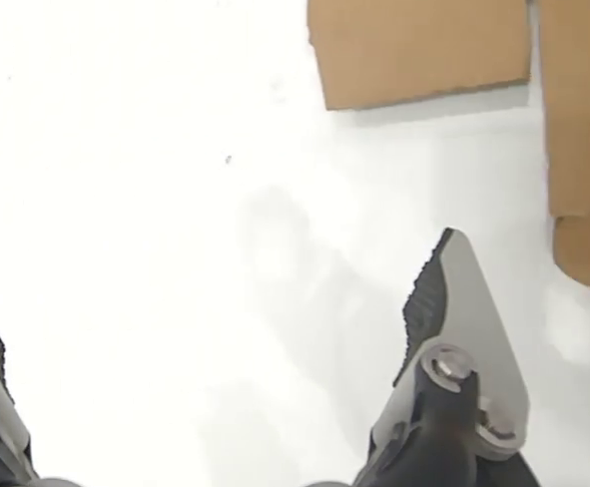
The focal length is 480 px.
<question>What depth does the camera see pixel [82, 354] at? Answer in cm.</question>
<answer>Roughly 26.6 cm from the viewpoint.</answer>
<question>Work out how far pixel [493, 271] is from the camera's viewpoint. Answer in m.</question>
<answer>I'd estimate 0.171 m.</answer>
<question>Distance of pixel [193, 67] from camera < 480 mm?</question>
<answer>yep</answer>
